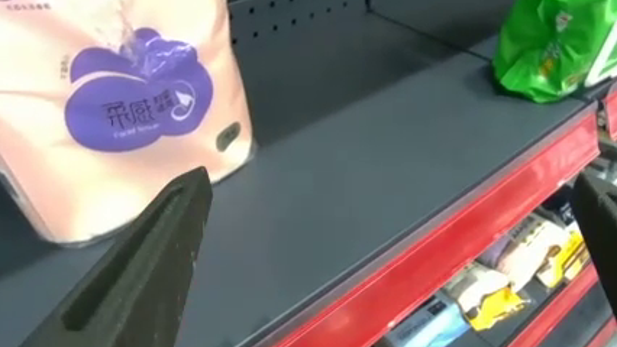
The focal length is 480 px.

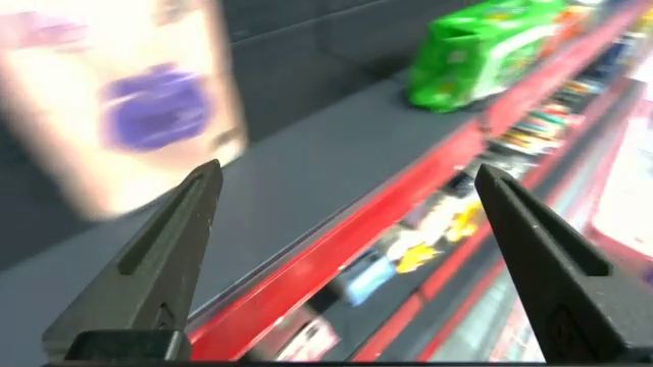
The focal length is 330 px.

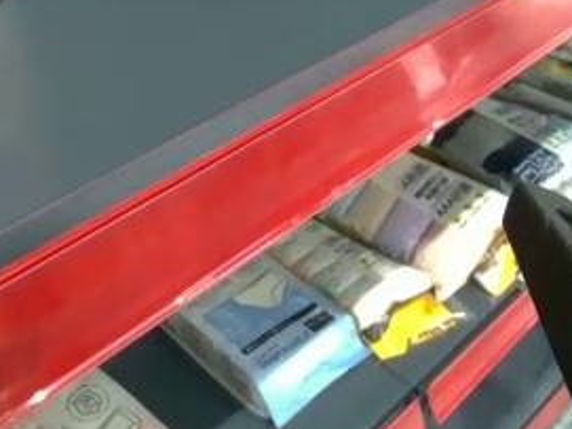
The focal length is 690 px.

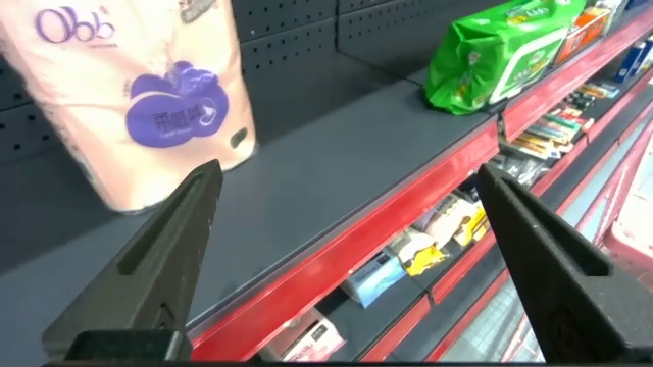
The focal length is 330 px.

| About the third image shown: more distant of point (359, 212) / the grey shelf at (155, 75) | point (359, 212) |
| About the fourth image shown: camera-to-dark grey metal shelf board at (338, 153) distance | 36.8 centimetres |
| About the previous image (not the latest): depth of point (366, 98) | 27.7 centimetres |
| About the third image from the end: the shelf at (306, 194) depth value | 32.1 centimetres |
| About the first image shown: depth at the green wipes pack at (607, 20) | 34.8 centimetres |
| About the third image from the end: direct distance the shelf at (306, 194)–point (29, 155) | 33.7 centimetres |
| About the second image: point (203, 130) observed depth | 30.7 centimetres |
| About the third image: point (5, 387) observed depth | 18.4 centimetres |
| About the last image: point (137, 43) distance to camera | 23.4 centimetres |
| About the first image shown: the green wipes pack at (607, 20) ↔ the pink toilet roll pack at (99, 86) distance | 35.4 centimetres |
